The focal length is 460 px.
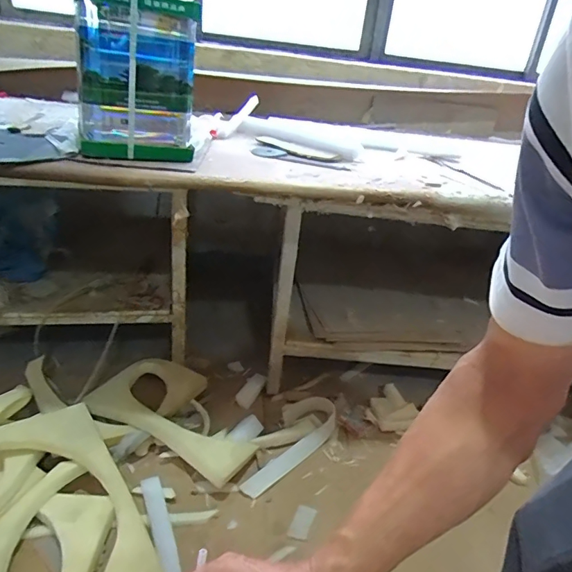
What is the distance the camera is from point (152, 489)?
1.22 metres

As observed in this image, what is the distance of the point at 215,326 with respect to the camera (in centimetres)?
231.6

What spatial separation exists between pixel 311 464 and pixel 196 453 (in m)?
0.34

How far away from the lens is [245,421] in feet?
4.66

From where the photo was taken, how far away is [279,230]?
8.090ft

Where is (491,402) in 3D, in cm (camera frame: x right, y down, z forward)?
(15.9, 9.0, 35.8)

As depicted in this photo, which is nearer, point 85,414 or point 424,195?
point 424,195

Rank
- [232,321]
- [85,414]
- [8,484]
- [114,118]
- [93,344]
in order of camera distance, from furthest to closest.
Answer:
[232,321] → [93,344] → [85,414] → [8,484] → [114,118]

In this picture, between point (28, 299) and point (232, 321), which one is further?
point (232, 321)

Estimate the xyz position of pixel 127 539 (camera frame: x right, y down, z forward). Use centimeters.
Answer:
(-36.1, 57.8, 104.7)

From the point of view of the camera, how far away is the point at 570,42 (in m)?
0.23

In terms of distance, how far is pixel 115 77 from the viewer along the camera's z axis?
0.96 meters

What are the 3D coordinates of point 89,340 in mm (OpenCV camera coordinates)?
(-766, 214, 1782)

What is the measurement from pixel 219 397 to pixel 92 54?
1.08 m

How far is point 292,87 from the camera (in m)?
2.33

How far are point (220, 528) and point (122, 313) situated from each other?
727 mm

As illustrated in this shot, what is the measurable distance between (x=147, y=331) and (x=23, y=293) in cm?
46.4

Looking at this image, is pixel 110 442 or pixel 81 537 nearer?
pixel 81 537

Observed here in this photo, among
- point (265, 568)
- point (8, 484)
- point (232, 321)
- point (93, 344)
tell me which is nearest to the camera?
point (265, 568)

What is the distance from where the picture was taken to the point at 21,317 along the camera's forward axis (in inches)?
57.80

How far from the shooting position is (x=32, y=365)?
141.2 centimetres

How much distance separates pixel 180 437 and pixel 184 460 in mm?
69

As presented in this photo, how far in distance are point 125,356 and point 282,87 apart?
151.1cm
